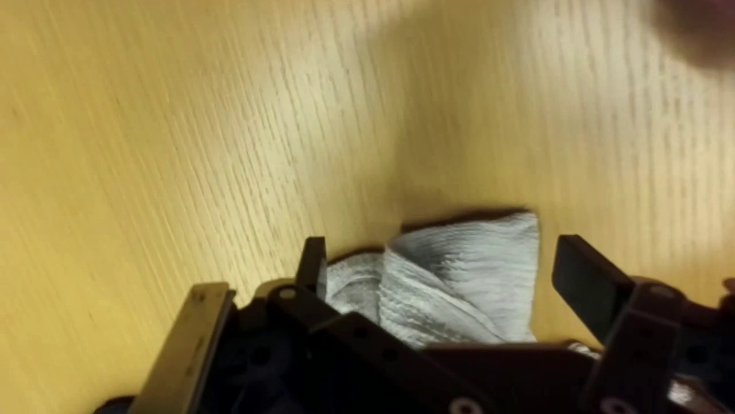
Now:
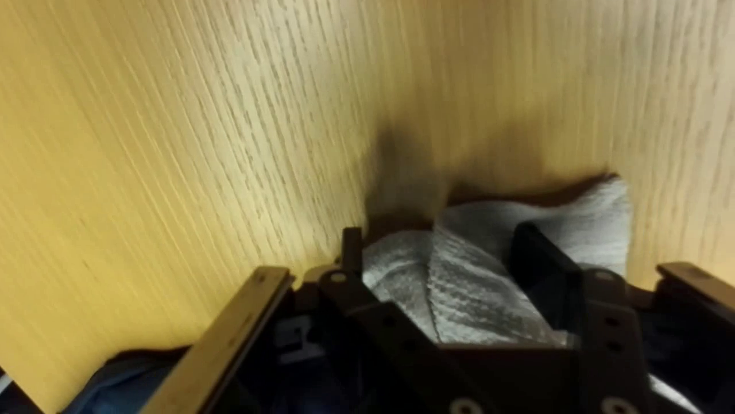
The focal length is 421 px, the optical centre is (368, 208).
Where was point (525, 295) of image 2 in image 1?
moved
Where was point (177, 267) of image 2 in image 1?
[164, 315]
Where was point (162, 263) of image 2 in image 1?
[152, 312]
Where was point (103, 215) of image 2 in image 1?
[109, 272]
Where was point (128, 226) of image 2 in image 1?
[128, 281]
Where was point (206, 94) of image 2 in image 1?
[193, 176]
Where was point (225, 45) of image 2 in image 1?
[208, 143]
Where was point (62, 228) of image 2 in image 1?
[75, 284]
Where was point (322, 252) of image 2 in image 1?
hidden
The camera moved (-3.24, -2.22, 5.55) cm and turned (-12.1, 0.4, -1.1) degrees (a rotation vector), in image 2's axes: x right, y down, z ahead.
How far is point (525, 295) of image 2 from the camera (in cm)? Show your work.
In image 1: it moved, so can't triangulate
Depth by eye ≈ 15.7 cm
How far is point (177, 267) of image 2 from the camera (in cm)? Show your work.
In image 1: (164, 315)
Lens distortion: small
Without the rotation = (164, 315) rotated by (12.1, -0.4, 1.1) degrees = (165, 220)
Shift in y = 220 - 267 = -47 px
Pixels from centre = 220 - 208 = 12 px
Depth = (focal length × move down - pixels from centre × move ahead) / shift = (421 × (-2.22) - 12 × 5.55) / (-47) = (-934.62 - 66.6) / (-47) = -1001.22 / (-47) = 21.3 cm
